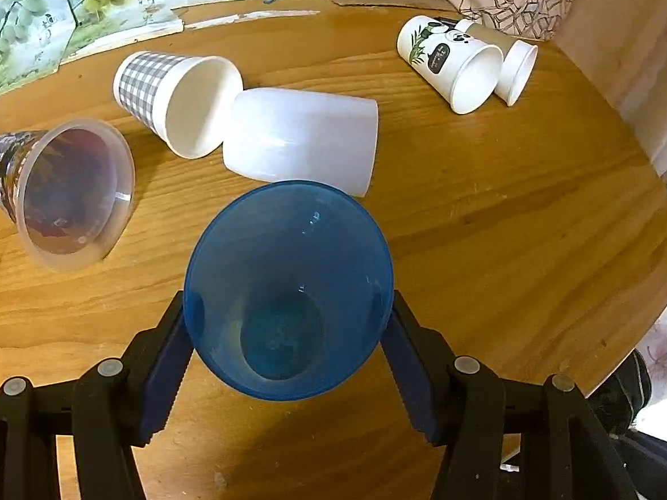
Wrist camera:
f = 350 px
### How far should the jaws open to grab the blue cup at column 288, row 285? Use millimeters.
61 millimeters

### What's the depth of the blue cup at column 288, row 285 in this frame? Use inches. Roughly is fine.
4 inches

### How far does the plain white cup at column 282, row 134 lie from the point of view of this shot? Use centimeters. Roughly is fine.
19 centimeters

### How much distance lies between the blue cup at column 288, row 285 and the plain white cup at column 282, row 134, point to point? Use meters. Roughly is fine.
0.12 meters

